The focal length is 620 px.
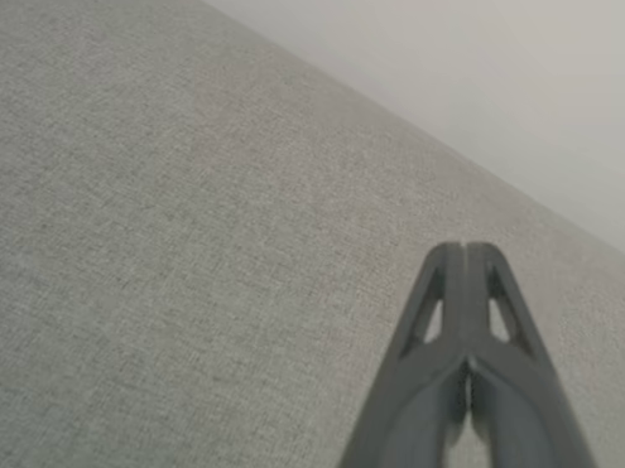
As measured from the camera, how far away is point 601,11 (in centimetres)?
56.4

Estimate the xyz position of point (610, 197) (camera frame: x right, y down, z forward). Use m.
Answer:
(0.345, -0.042, 0.669)

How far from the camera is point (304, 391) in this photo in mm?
248

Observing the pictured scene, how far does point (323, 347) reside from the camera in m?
0.266

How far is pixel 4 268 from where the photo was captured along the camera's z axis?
241 mm

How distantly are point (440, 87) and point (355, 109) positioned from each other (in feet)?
0.764

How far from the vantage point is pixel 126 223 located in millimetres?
275

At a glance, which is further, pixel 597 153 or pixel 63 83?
pixel 597 153

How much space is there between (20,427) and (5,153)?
0.120m

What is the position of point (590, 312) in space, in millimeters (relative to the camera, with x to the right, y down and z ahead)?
(175, 52, 370)

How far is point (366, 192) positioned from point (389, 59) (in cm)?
33.4

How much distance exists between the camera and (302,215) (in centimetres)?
32.1

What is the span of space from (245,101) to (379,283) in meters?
0.147

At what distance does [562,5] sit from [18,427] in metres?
0.569

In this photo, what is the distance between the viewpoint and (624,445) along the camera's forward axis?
0.962 feet

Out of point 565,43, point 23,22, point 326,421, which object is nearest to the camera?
point 326,421

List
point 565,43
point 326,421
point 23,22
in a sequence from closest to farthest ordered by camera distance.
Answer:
point 326,421
point 23,22
point 565,43

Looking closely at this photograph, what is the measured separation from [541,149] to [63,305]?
553 mm

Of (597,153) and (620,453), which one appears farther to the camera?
(597,153)

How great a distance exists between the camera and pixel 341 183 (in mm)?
357

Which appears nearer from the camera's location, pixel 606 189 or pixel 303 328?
pixel 303 328

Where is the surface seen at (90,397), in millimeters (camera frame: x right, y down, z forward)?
(-68, 51, 219)

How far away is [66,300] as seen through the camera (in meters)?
0.240
